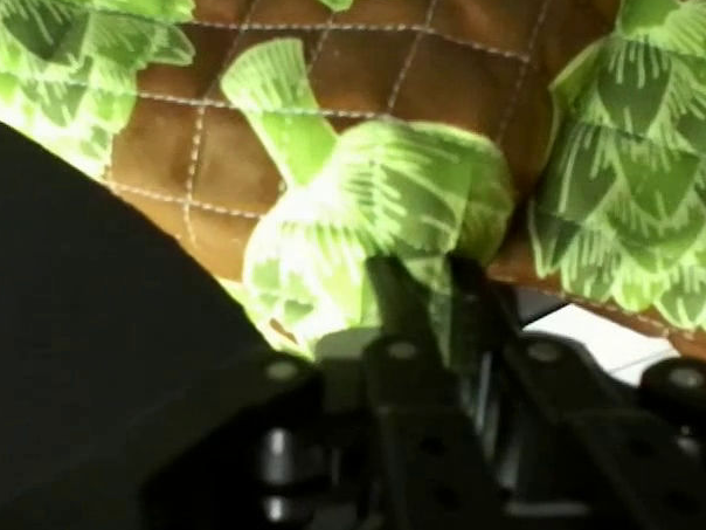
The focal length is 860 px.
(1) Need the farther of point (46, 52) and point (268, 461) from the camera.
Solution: Point (46, 52) is the more distant one.
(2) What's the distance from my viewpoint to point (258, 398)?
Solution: Roughly 4.5 in from the viewpoint.
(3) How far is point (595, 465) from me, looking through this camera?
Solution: That's 3.9 in.
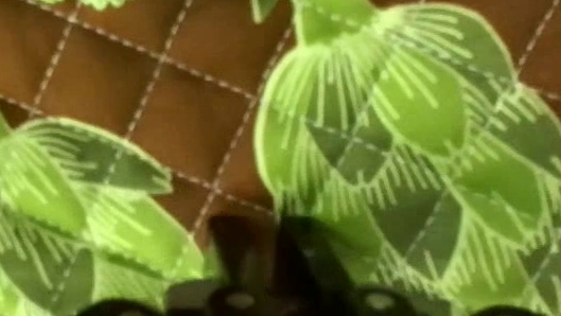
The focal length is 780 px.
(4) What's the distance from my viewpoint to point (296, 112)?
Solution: Roughly 6.4 in from the viewpoint.
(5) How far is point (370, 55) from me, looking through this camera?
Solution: That's 6.4 in.
